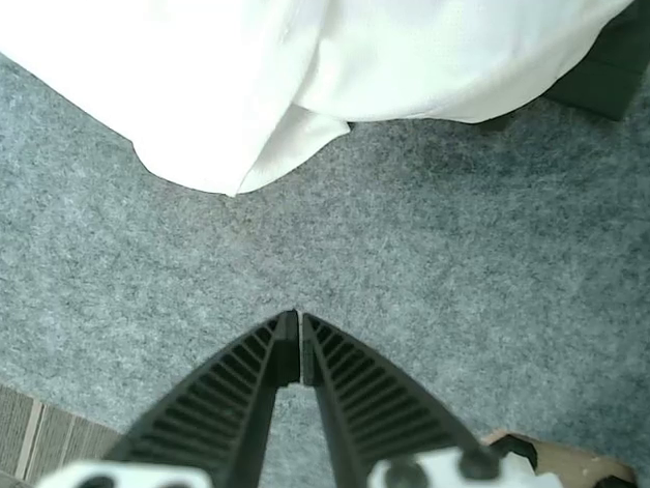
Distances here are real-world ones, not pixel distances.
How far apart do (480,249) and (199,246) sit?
127 mm

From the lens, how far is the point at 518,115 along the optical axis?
0.19 m

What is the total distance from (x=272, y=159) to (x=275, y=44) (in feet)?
0.20

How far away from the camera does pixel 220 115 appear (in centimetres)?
14.5

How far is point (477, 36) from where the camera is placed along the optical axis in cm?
15.2

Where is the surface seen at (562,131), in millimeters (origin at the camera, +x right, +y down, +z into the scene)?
(95, -45, 189)

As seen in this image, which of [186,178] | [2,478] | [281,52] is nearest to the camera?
[281,52]

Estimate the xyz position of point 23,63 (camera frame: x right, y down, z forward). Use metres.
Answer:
(-0.095, -0.056, 0.146)

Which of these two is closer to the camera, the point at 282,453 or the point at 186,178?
the point at 186,178

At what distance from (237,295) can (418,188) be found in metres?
0.10

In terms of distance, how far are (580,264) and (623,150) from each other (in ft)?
0.16

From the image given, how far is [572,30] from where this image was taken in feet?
0.51

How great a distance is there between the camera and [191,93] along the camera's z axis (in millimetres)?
141

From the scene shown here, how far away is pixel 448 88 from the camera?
15.8 cm

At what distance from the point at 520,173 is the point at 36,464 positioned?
137.4 centimetres

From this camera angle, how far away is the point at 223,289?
0.22m

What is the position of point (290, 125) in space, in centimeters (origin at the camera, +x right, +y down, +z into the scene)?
(-1.4, -4.8, 18.9)

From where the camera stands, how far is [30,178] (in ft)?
0.71

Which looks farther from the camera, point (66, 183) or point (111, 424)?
point (111, 424)

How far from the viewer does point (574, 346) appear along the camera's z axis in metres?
0.21

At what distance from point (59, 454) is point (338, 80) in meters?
1.32

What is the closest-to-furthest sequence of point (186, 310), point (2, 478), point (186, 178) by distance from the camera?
point (186, 178)
point (186, 310)
point (2, 478)

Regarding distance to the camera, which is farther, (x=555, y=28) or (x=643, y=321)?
(x=643, y=321)
